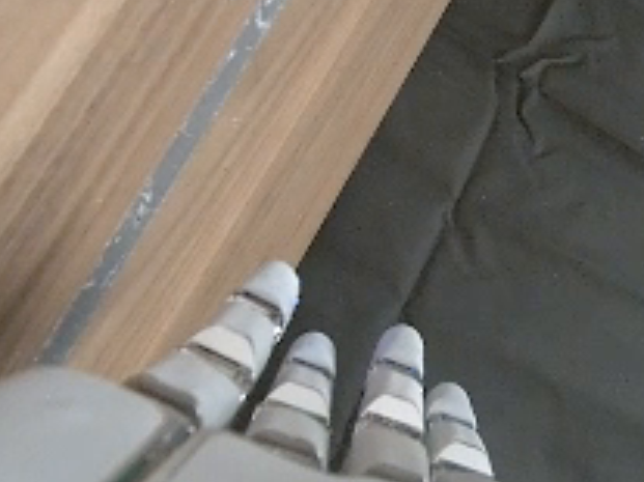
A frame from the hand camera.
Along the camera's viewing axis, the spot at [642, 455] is 479 millimeters out.
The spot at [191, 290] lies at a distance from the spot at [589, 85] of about 365 millimeters.
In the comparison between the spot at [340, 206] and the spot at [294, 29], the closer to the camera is the spot at [294, 29].
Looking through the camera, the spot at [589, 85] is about 540 millimeters away.
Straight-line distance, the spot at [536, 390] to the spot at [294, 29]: 316 millimeters.
